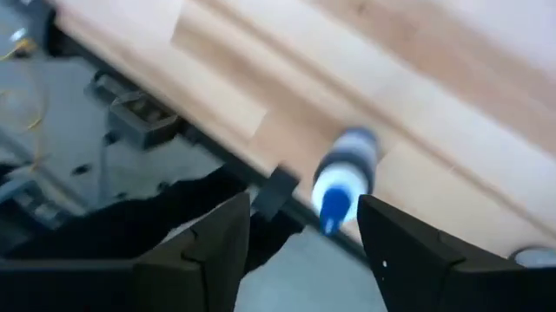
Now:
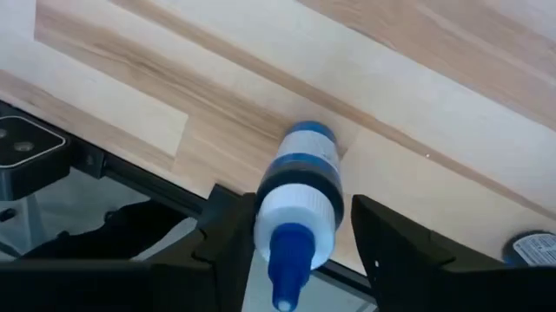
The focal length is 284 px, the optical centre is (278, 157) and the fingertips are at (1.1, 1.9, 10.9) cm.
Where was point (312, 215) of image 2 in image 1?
[352, 190]
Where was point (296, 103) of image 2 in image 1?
[352, 112]
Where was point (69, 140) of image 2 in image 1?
[178, 117]
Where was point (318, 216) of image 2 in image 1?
[355, 192]
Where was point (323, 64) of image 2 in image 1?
[378, 85]
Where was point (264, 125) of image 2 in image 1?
[324, 125]
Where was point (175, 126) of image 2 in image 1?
[256, 117]
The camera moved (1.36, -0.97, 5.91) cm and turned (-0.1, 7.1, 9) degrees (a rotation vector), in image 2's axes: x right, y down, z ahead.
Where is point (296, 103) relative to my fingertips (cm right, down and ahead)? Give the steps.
Same point in image 1: (352, 112)
Lens distortion: small
With the camera's turn undone = (352, 112) rotated by (0.1, -7.1, -9) degrees = (308, 104)
Parallax in x = 308 - 296 = 12 px
Pixels from centre = 308 - 278 = 30 px
Depth = (focal length * move right - pixels from centre * move ahead) / parallax = (284 * 1.36 - 30 * 5.91) / 12 = (386.24 - 177.3) / 12 = 208.94 / 12 = 17.4 cm
Right of the camera = (x - centre x) * depth / focal length = (296 - 278) * 17.4 / 284 = 1.1 cm
Down from the camera = (y - centre y) * depth / focal length = (103 - 157) * 17.4 / 284 = -3.3 cm
Offset = (right, down, depth) - fingertips = (1.1, -3.3, 17.4) - (1.1, 1.9, 10.9) = (0.0, -5.2, 6.5) cm
Would the fingertips close on that exact spot? no
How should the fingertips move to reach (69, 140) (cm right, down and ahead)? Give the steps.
Same point in image 1: (178, 117)
Lens distortion: small
With the camera's turn undone = (178, 117) rotated by (0.1, -7.1, -9) degrees = (131, 134)
Parallax in x = 131 - 69 = 62 px
Pixels from centre = 131 - 278 = -147 px
Depth = (focal length * move right - pixels from centre * move ahead) / parallax = (284 * 1.36 - (-147) * 5.91) / 62 = (386.24 - (-868.77)) / 62 = 1255.01 / 62 = 20.2 cm
Right of the camera ≈ -15.0 cm
Down from the camera ≈ -1.2 cm
Offset = (right, down, depth) - fingertips = (-15.0, -1.2, 20.2) - (1.1, 1.9, 10.9) = (-16.1, -3.1, 9.3) cm
Would the fingertips close on that exact spot? no
